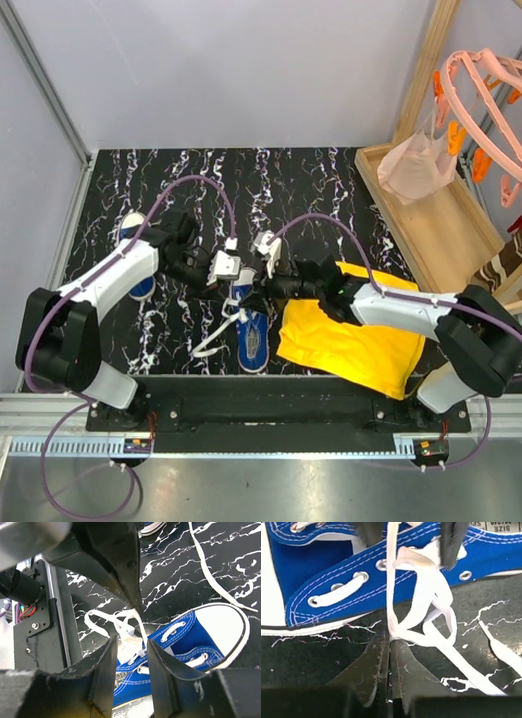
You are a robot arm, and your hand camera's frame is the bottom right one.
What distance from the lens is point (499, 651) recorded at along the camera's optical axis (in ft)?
0.795

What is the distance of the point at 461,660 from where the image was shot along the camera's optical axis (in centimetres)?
24.1

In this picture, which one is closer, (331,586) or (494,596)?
(331,586)

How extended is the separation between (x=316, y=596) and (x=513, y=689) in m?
0.170

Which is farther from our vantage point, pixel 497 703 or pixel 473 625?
pixel 473 625

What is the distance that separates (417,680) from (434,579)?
0.271 ft

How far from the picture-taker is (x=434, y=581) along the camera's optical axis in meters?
0.160

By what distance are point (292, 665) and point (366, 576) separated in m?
0.103

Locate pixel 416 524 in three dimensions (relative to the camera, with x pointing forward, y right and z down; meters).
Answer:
(0.165, 0.014, -0.052)

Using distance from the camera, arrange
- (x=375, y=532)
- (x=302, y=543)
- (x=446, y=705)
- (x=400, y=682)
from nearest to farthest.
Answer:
(x=446, y=705)
(x=400, y=682)
(x=375, y=532)
(x=302, y=543)

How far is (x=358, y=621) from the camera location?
238 mm

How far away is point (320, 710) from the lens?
0.034m

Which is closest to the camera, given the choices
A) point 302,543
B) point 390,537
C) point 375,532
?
point 375,532

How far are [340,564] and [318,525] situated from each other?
0.031 m

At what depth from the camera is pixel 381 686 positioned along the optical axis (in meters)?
0.084

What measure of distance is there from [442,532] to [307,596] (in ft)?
0.377

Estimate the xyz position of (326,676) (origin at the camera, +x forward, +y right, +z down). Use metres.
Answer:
(0.241, -0.050, 0.043)

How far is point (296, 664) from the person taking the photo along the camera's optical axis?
0.239 metres

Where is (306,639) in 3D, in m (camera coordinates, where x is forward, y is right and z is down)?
(0.238, -0.065, 0.015)

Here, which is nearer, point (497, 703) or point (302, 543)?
point (497, 703)

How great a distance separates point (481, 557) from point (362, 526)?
0.099 meters

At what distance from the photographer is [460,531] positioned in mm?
95

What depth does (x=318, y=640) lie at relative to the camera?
23.8 centimetres
